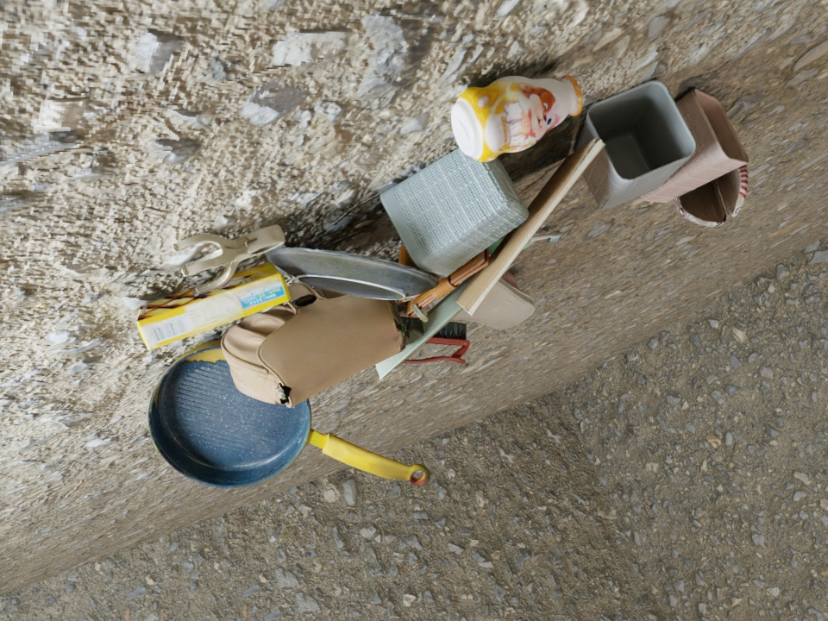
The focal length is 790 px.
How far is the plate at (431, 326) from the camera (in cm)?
102.9
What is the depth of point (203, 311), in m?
0.76
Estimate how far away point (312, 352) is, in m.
0.86
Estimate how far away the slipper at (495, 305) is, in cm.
122.4
